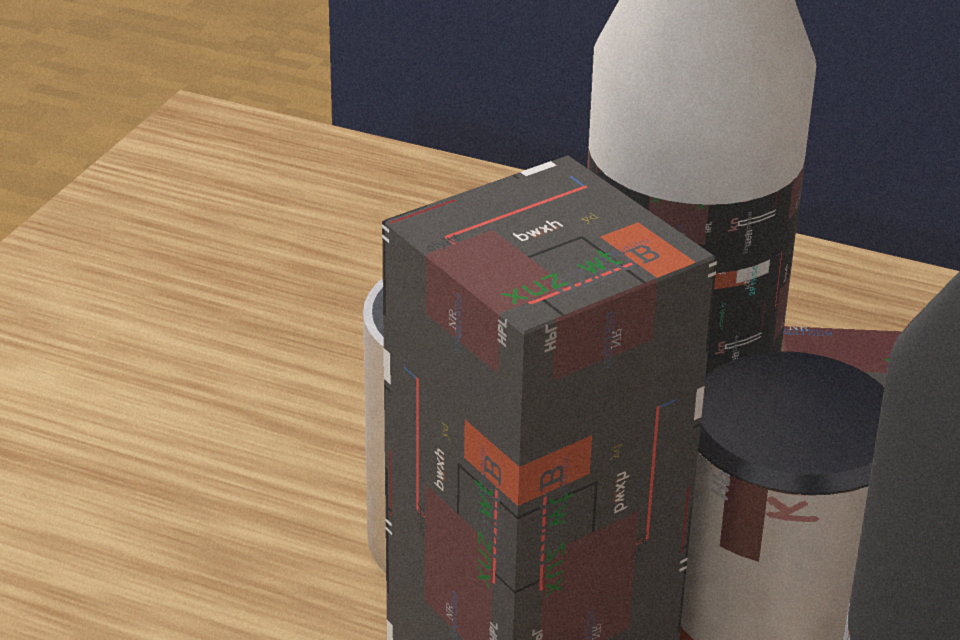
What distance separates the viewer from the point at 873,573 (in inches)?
19.04

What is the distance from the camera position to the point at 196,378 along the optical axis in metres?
0.85

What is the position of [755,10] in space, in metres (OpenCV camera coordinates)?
(0.090, -0.101, 0.663)

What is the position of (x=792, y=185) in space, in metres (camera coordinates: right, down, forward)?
(0.108, -0.046, 0.702)

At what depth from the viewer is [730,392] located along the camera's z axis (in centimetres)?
66.7

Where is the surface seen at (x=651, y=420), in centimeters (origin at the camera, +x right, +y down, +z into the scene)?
(5.1, 3.0, 61.0)

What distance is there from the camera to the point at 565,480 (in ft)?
1.97

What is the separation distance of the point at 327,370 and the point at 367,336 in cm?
15.5

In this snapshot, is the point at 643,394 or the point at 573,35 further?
the point at 573,35

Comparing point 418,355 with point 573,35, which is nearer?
point 418,355

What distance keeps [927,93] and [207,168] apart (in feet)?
1.29

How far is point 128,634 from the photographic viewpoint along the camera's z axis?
72.6 cm

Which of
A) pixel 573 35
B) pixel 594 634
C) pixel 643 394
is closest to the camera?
pixel 643 394

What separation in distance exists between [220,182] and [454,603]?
390mm

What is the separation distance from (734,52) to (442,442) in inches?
6.39

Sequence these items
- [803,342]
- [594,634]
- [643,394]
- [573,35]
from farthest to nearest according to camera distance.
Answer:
[573,35], [803,342], [594,634], [643,394]

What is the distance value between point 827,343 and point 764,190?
0.16 meters

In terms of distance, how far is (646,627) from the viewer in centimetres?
66.2

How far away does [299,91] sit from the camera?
275.2cm

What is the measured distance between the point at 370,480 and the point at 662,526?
0.467 feet

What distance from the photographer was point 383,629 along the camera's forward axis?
731 mm

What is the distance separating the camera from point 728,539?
65.2 centimetres
